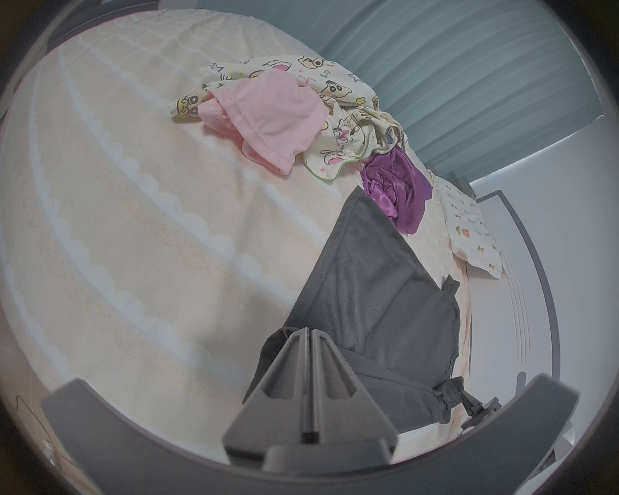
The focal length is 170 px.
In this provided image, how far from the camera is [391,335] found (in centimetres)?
20.4

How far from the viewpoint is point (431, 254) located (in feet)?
1.36

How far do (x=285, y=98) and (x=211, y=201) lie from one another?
13.5cm

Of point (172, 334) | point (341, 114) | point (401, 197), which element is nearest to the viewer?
point (172, 334)

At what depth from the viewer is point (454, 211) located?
683mm

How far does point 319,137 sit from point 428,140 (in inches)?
58.49

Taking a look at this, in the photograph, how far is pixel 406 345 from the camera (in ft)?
0.72

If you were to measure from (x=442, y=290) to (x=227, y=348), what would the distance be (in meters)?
0.53

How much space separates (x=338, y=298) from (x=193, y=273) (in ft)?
0.45

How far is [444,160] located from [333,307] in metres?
1.70

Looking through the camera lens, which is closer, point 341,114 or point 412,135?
point 341,114

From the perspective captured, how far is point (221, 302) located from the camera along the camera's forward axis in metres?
0.11

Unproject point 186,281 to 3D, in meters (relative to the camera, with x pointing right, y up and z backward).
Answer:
(-0.088, -0.025, -0.103)

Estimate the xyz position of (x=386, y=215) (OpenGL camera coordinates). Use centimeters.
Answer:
(13.0, 5.5, -26.4)

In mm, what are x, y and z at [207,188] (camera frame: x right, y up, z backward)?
(-89, 52, -129)

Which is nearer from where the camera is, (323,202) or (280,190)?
(280,190)

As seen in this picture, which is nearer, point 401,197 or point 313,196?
point 313,196

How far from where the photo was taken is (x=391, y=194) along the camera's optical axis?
0.875 feet

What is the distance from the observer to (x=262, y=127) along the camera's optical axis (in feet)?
0.47

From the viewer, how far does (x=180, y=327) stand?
0.09m

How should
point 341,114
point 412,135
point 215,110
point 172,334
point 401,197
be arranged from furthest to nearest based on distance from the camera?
1. point 412,135
2. point 401,197
3. point 341,114
4. point 215,110
5. point 172,334

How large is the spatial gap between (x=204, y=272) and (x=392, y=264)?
0.25m

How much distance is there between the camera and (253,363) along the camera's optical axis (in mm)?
112
